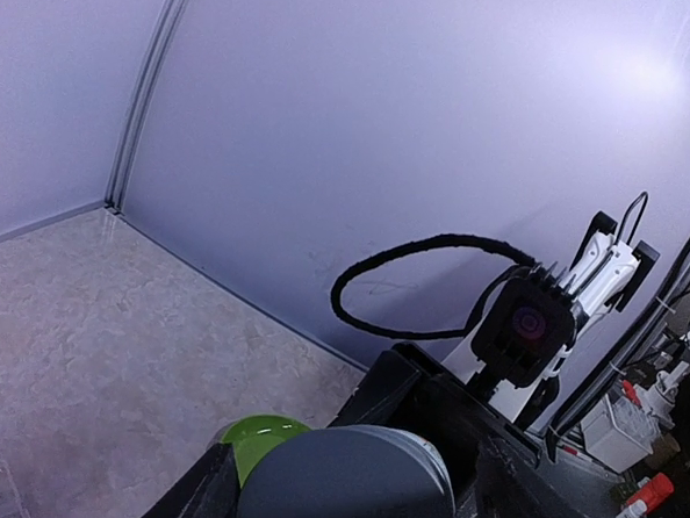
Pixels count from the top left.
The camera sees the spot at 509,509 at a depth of 3 inches.
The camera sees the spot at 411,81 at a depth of 23 inches.
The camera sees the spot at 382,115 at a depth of 24 inches.
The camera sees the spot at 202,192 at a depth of 29 inches.
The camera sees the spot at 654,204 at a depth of 21 inches.
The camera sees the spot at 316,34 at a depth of 23 inches.
